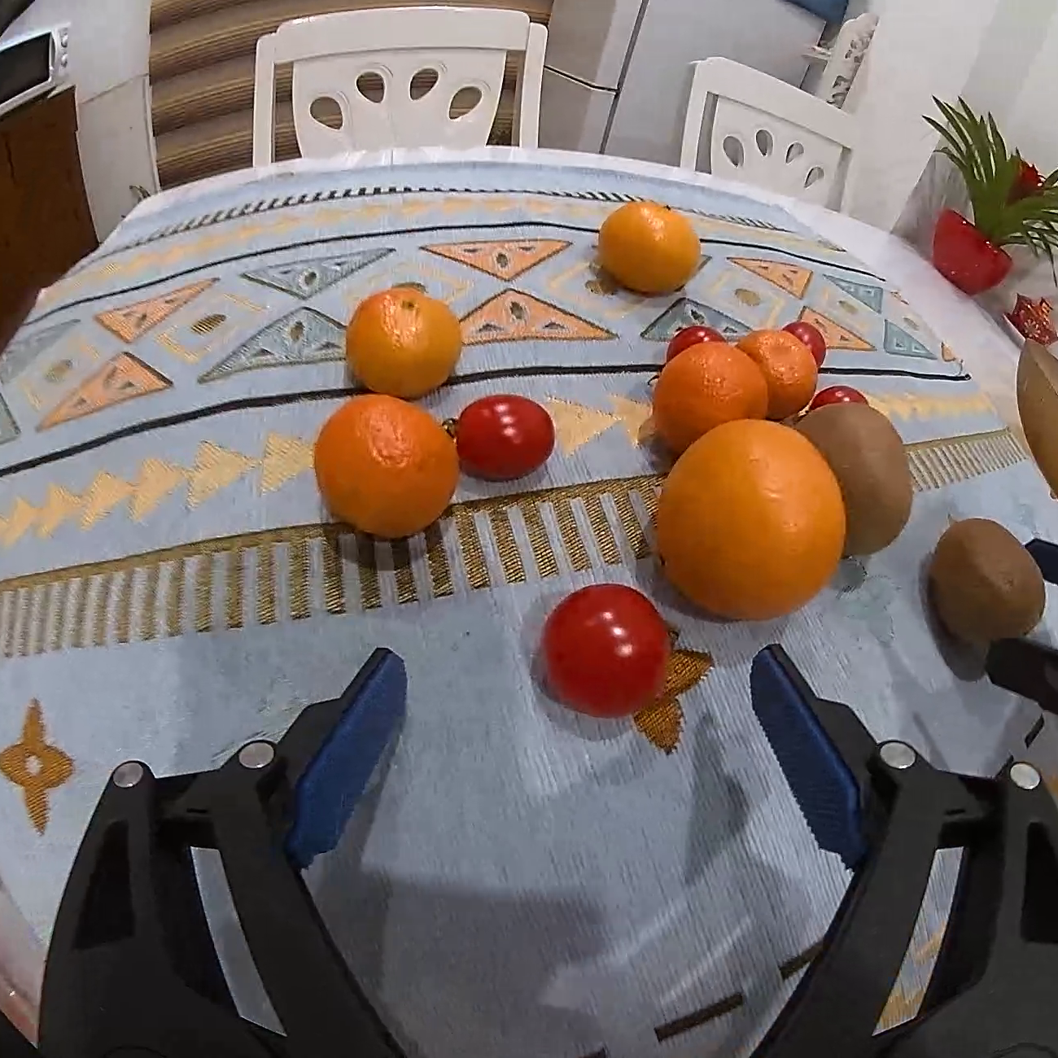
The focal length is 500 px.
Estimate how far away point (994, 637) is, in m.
0.145
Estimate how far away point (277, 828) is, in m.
0.055
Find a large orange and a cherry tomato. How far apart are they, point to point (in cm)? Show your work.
Large orange: pixel (749, 509), depth ≈ 11.9 cm
Cherry tomato: pixel (605, 644), depth ≈ 11.2 cm
Offset across the image ≈ 4.8 cm
Depth offset = 11.9 - 11.2 = 0.7 cm
Straight-line distance = √(offset across the image² + depth offset²) = √(4.8² + 0.7²) = 4.9 cm
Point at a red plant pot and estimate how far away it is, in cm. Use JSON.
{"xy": [966, 255], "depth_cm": 54.2}
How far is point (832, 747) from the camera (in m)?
0.073
